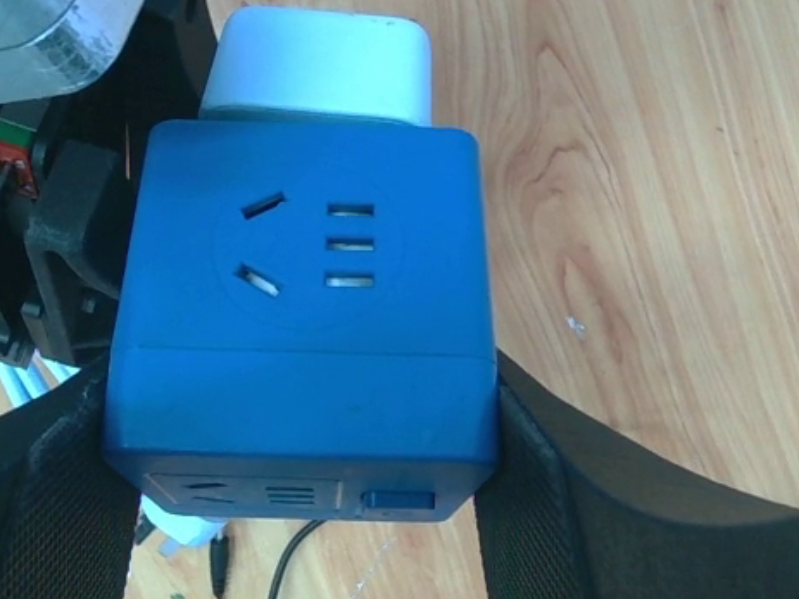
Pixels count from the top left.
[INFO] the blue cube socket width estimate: 5.7 cm
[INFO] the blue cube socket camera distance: 10.8 cm
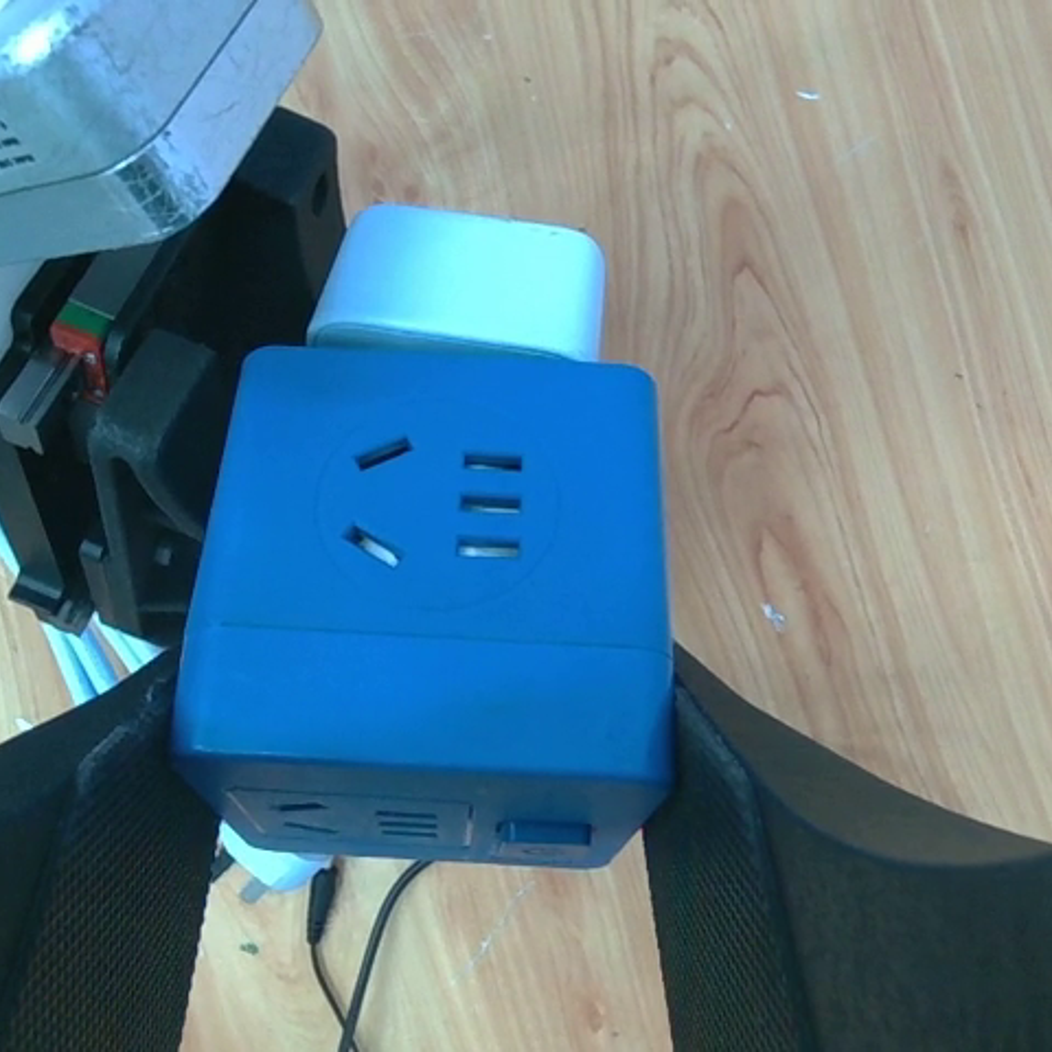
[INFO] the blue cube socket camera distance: 10.5 cm
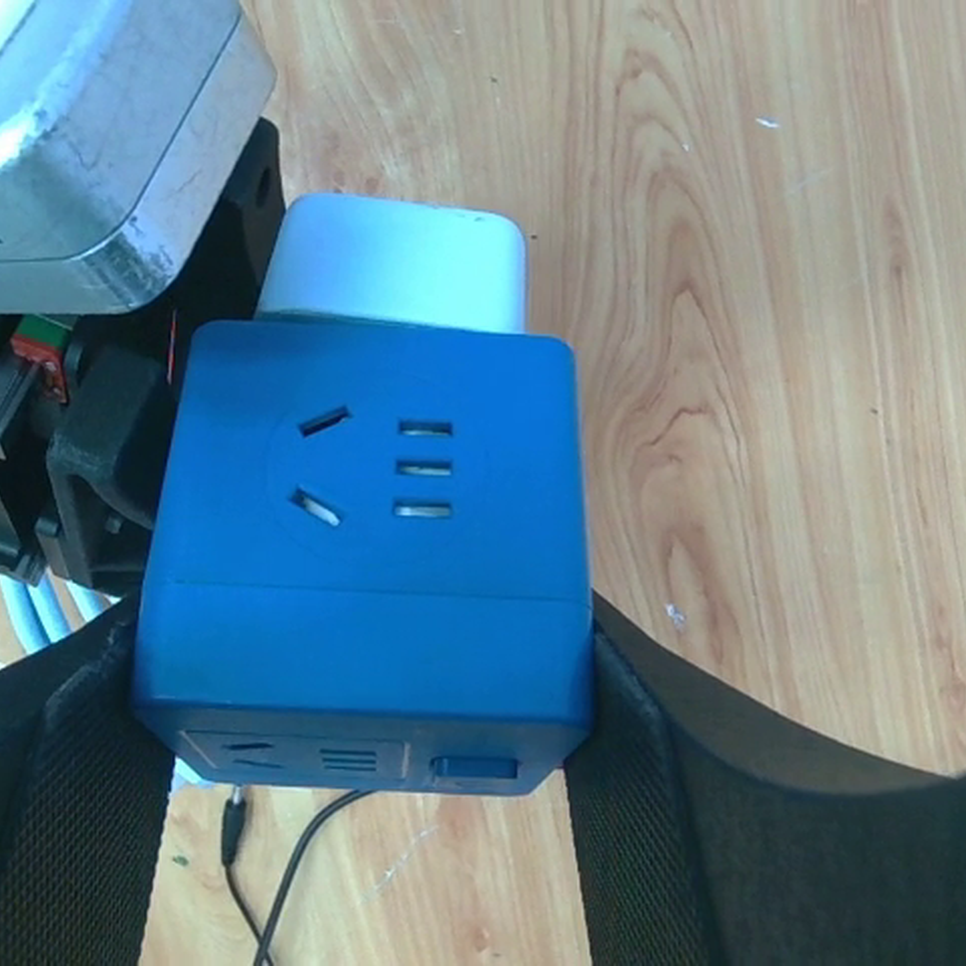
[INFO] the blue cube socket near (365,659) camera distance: 10.8 cm
